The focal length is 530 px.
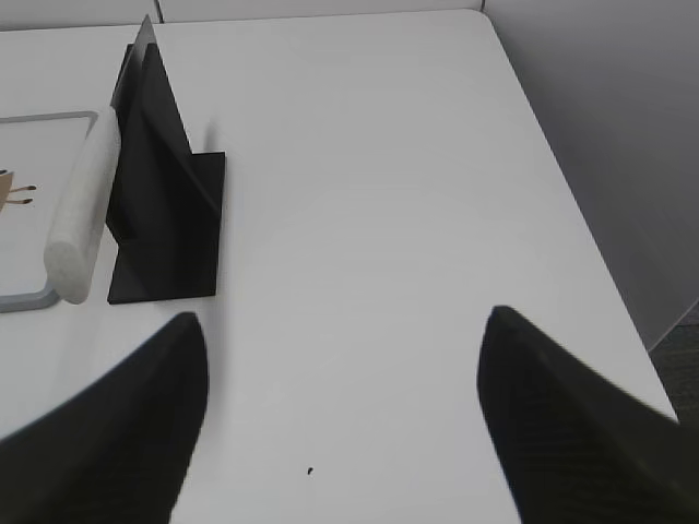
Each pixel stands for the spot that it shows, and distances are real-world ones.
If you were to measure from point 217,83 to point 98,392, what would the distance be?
1.709 feet

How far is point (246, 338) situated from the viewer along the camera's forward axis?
15.06 inches

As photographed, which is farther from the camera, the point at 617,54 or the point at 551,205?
the point at 617,54

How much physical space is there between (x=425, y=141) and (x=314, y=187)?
119mm

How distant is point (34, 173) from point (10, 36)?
0.805 feet

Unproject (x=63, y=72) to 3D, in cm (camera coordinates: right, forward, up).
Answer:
(-30.3, 57.0, 17.9)

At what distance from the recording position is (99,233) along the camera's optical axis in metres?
0.273

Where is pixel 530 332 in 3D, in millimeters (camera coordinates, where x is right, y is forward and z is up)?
(34, 104, -17)

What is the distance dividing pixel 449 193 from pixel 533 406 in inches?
15.12

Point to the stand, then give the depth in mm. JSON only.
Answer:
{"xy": [164, 218], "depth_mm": 384}

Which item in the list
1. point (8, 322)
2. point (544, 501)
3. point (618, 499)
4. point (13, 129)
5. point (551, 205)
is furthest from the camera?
point (13, 129)

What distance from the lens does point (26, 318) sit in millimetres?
392

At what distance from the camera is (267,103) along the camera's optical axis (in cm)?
54.3

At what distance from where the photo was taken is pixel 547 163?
1.611 ft

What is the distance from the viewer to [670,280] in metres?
0.625

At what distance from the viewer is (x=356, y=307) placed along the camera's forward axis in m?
0.398

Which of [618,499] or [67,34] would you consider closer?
[618,499]

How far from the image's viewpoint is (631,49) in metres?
0.557
